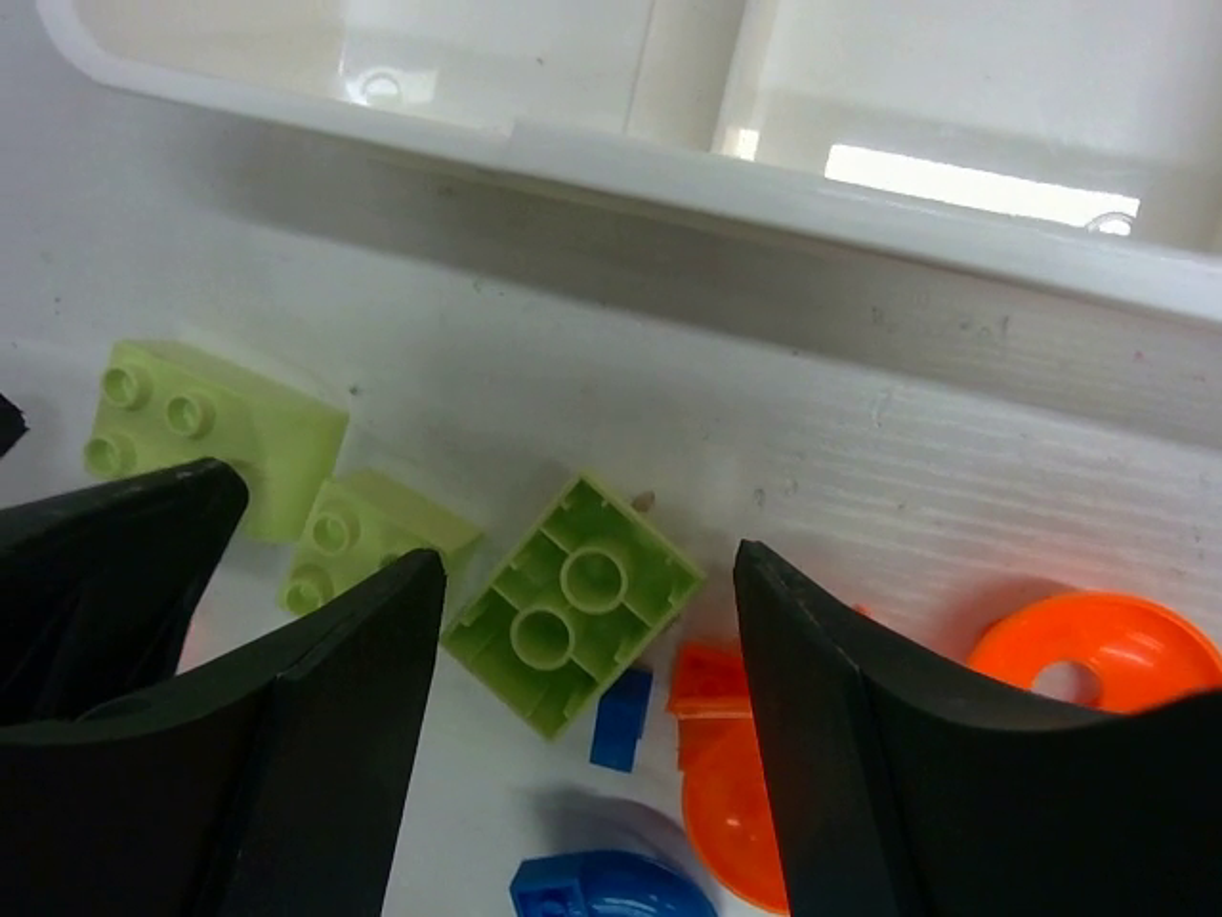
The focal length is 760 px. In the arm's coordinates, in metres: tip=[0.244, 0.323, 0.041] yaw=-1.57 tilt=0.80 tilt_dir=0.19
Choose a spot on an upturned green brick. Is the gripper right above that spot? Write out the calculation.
Upturned green brick: at (575, 602)
Spot straight below the gripper: (588, 561)
Offset right in the picture ≈ -0.001 m
Offset up in the picture ≈ -0.007 m
Picture right, in the arm's axes = (cos(yaw), sin(yaw)) = (cos(-1.57), sin(-1.57)) = (0.001, -1.000)
Picture up, in the arm's axes = (-sin(yaw), cos(yaw)) = (1.000, 0.001)
Move = offset right * picture right + offset up * picture up = -0.001 * (0.001, -1.000) + (-0.007) * (1.000, 0.001) = (-0.007, 0.001) m
New position = tip + move = (0.244, 0.323) + (-0.007, 0.001) = (0.237, 0.324) m
Distance to move = sqrt((-0.007)^2 + 0.001^2) = 0.007 m
Lined up (within 0.02 m)? 0.007 < 0.02, so yes
